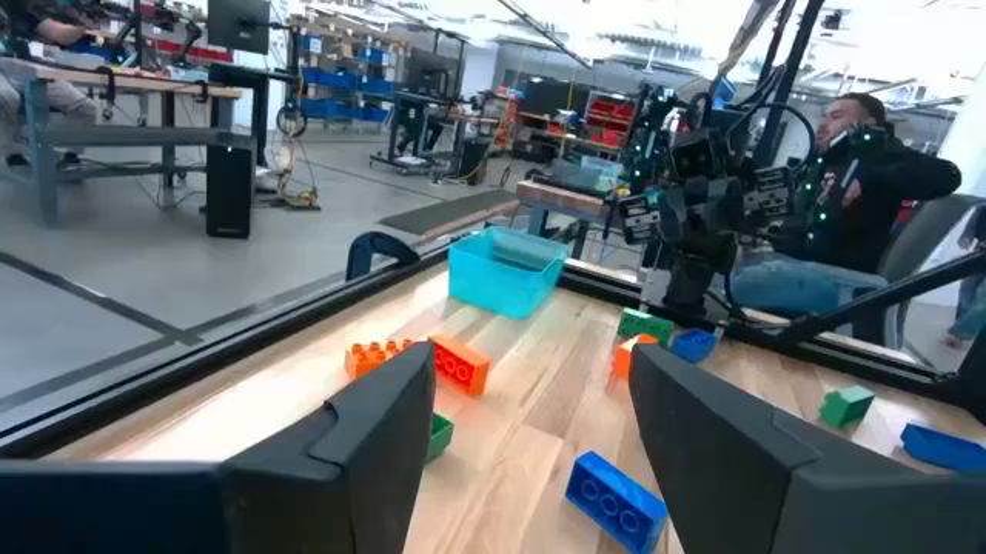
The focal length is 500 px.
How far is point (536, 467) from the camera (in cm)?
37.4
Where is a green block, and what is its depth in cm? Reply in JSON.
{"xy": [848, 402], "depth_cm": 51.4}
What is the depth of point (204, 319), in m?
2.25
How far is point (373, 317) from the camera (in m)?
0.55
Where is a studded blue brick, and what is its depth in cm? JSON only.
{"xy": [694, 345], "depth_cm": 61.0}
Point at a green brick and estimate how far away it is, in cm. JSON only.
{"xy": [638, 323], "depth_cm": 64.9}
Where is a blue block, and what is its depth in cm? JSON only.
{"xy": [607, 494], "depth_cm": 32.4}
